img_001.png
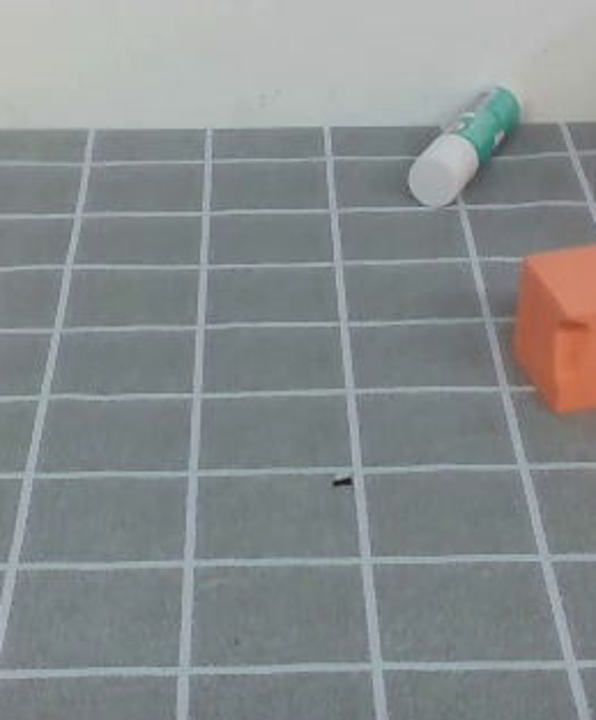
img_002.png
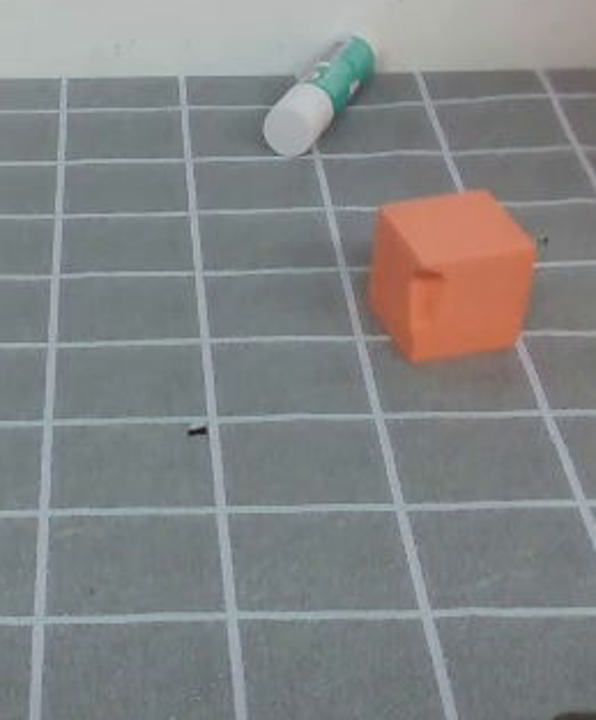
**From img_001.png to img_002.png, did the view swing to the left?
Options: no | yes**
no

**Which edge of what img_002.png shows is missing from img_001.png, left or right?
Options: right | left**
right

